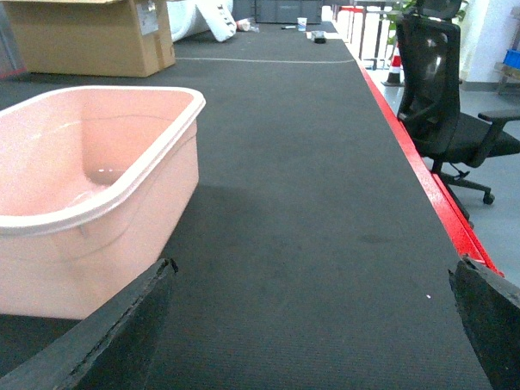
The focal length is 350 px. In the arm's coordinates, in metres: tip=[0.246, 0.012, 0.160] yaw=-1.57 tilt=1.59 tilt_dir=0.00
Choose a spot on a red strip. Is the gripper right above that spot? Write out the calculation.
Red strip: at (465, 239)
Where the gripper would land: below the image
Error right in the image: about 0.227 m
Error up in the image: about 0.286 m
Image right, in the arm's axes = (cos(yaw), sin(yaw)) = (cos(-1.57), sin(-1.57)) = (0.001, -1.000)
Image up, in the arm's axes = (-sin(yaw), cos(yaw)) = (1.000, 0.001)
Move = error right * image right + error up * image up = 0.227 * (0.001, -1.000) + 0.286 * (1.000, 0.001) = (0.286, -0.227) m
Target = tip + move = (0.246, 0.012) + (0.286, -0.227) = (0.532, -0.215) m
Length of the move = sqrt(0.286^2 + (-0.227)^2) = 0.365 m
Lined up (within 0.02 m)? 0.365 >= 0.02, so no
